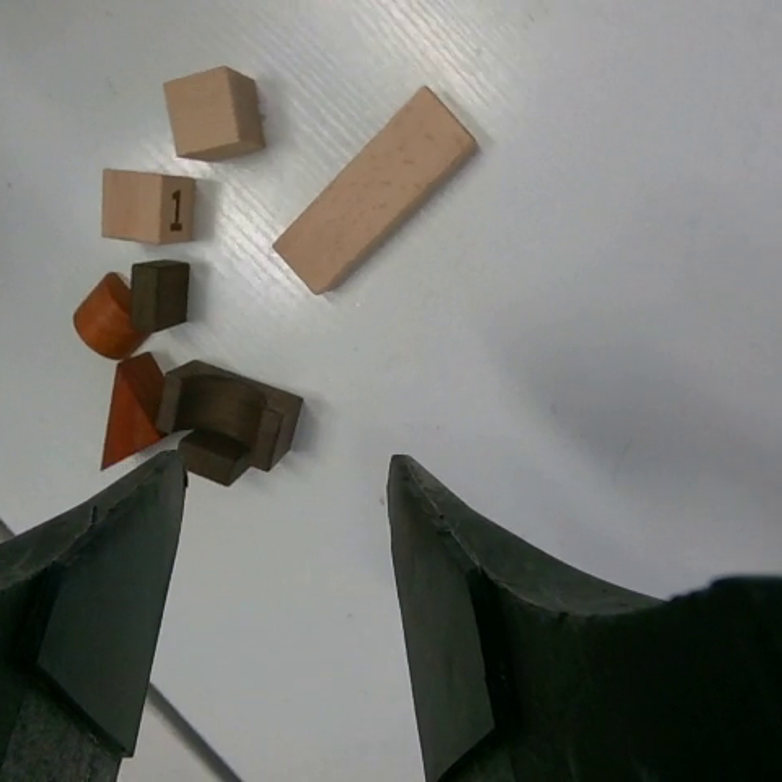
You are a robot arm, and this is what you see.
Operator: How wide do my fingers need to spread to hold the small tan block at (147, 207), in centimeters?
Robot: I'd estimate 3.9 centimeters.
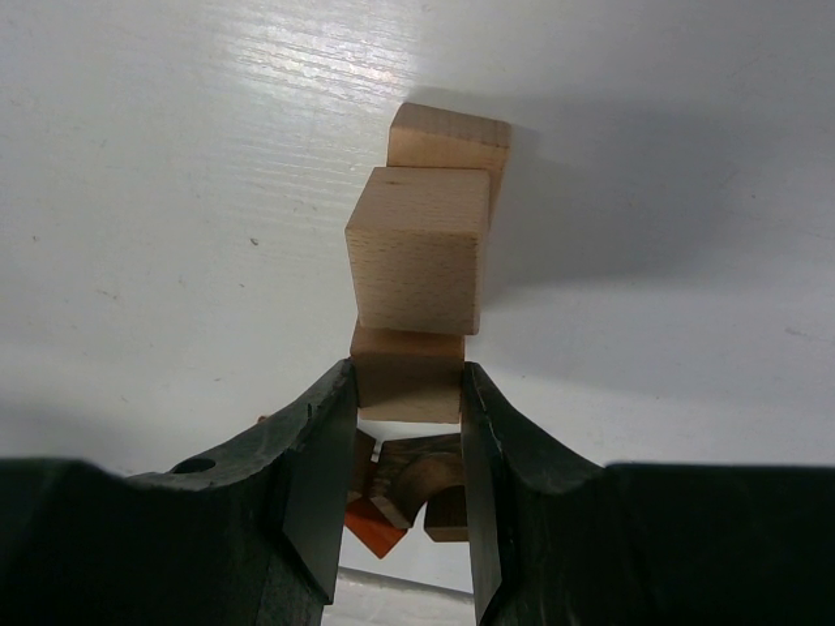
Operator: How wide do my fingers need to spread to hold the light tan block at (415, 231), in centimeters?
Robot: I'd estimate 3.0 centimeters.
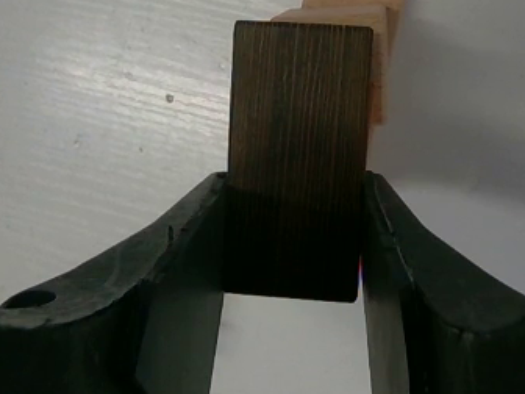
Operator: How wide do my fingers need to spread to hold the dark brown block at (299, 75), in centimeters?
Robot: I'd estimate 2.9 centimeters.
